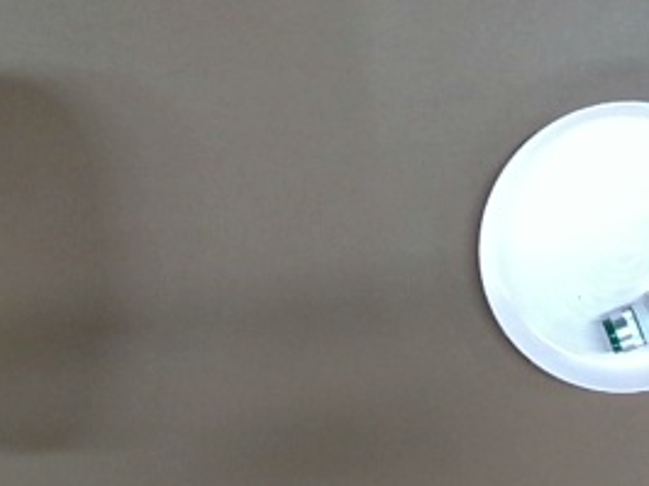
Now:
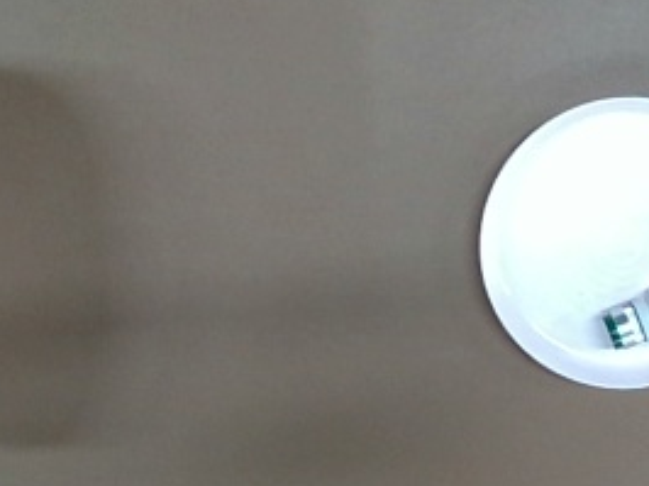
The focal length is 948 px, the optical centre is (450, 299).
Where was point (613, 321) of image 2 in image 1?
[612, 324]
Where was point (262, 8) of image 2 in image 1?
[261, 13]
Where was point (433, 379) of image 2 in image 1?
[432, 383]
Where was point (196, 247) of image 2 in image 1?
[196, 252]
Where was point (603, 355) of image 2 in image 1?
[603, 359]
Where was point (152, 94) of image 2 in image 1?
[152, 99]
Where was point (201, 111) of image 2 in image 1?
[201, 116]
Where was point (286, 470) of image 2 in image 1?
[286, 474]
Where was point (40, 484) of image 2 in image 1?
out of view
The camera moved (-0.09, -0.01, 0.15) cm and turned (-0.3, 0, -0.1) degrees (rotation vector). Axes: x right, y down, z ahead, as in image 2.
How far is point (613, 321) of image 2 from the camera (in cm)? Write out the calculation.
Match in image 1: (612, 324)
Lens distortion: small
With the camera's turn undone = (612, 324) rotated by (0.3, 0, 0.1) degrees = (612, 319)
Disparity in y = 319 - 321 = -2 px, too small to triangulate
Depth ≈ 59.5 cm
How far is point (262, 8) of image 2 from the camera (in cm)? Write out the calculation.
Match in image 1: (261, 13)
Lens distortion: small
With the camera's turn undone = (261, 13) rotated by (0.3, 0, 0.1) degrees = (261, 7)
Disparity in x = 261 - 262 = -1 px, too small to triangulate
Depth ≈ 59.4 cm
